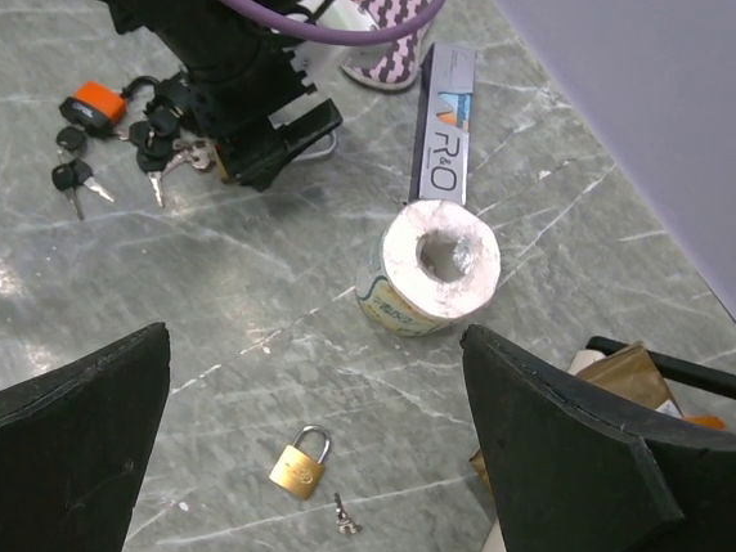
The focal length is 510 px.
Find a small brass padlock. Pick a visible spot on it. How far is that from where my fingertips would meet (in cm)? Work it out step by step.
Where the fingertips would meet: pixel (315, 337), depth ~ 14.9 cm
Small brass padlock: pixel (300, 462), depth ~ 42.1 cm
Forward = object depth - fingertip depth = 42.1 - 14.9 = 27.2 cm
Right of the fingertips ~ -2.2 cm
Down from the fingertips ~ 13.9 cm
Distance = sqrt(forward**2 + right**2 + down**2) = sqrt(27.2**2 + (-2.2)**2 + 13.9**2) = 30.6 cm
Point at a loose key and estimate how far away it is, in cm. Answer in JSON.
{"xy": [346, 520], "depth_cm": 42.4}
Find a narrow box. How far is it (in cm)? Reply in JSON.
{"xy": [447, 122], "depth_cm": 50.5}
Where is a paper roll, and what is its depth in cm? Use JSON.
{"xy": [430, 270], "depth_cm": 40.8}
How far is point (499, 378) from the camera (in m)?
0.116
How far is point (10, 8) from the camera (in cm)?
50.4
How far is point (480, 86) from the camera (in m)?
0.574
